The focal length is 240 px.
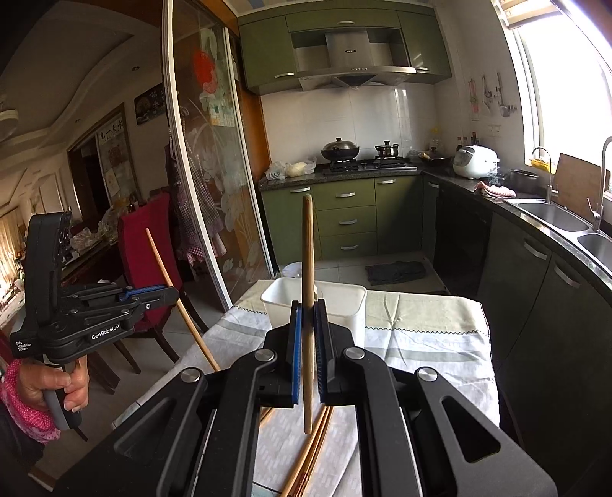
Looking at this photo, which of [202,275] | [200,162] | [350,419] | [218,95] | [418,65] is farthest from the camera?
[202,275]

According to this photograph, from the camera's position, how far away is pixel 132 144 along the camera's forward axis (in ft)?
6.95

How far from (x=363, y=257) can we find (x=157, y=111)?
2.68 m

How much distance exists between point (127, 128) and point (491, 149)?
12.221 feet

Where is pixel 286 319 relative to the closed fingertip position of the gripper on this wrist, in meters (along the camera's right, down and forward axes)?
(-0.025, 0.057, 0.190)

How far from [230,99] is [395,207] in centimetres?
144.5

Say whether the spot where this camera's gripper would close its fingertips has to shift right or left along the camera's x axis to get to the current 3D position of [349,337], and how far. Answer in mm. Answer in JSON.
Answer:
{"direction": "right", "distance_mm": 18}

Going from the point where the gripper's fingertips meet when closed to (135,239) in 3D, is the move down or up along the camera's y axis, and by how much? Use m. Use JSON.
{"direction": "up", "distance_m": 0.093}

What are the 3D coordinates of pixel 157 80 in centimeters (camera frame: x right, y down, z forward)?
(-163.5, -192.8, 171.6)

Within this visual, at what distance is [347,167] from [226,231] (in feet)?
3.76

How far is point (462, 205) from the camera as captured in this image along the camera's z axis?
1044mm

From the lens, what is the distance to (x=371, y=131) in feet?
6.30

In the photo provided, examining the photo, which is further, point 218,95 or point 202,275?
point 202,275

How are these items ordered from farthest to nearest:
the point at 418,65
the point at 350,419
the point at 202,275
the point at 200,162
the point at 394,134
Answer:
1. the point at 202,275
2. the point at 394,134
3. the point at 418,65
4. the point at 200,162
5. the point at 350,419

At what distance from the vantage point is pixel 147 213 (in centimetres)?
90.6

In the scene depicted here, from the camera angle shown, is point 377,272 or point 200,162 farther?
point 377,272

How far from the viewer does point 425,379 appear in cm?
6.1

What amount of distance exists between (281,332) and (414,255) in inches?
79.83

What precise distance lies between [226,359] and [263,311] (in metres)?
0.16

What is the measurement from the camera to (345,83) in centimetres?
156.6

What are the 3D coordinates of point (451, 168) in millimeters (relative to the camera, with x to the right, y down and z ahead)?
(1140, -653, 1477)

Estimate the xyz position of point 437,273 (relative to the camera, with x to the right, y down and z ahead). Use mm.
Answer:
(1047, 162, 1641)

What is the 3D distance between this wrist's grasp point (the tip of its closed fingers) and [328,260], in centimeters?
186.8

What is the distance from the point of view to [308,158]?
209.4cm

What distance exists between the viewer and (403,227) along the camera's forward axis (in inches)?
69.81

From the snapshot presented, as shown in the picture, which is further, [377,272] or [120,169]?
[120,169]

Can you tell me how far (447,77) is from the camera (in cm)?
129.4
